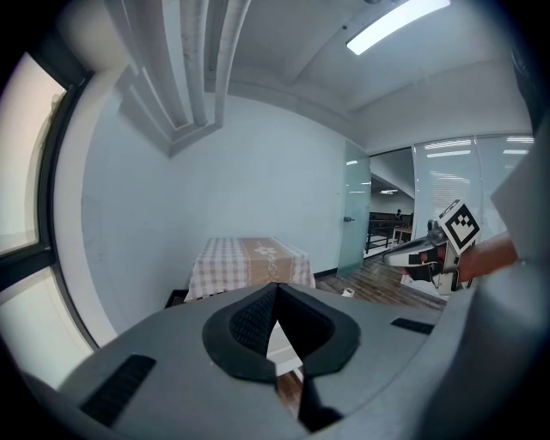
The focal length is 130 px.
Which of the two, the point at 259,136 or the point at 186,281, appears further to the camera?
the point at 259,136

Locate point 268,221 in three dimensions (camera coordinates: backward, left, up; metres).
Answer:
(-1.556, 0.093, -0.017)

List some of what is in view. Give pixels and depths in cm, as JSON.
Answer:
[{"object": "table", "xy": [250, 265], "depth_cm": 81.9}]

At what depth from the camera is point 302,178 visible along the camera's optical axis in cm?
170.1

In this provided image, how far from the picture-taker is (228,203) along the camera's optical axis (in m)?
1.355

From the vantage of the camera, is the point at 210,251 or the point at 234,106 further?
the point at 234,106

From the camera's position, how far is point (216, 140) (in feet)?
4.050

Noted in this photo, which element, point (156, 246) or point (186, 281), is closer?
point (156, 246)

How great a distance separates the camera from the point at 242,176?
1.389 metres

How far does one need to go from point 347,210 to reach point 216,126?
2.267 m

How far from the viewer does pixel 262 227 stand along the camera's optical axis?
153.0 centimetres

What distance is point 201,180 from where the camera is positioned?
122.6cm

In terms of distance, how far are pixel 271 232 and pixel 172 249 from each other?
114.3 centimetres

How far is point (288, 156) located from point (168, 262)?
1903mm

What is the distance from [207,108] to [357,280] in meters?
3.184

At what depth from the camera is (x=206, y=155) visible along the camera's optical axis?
1.216 m

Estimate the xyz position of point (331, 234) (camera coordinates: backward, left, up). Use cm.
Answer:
(-201.9, -89.9, -23.4)

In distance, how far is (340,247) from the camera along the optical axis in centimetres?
201.1
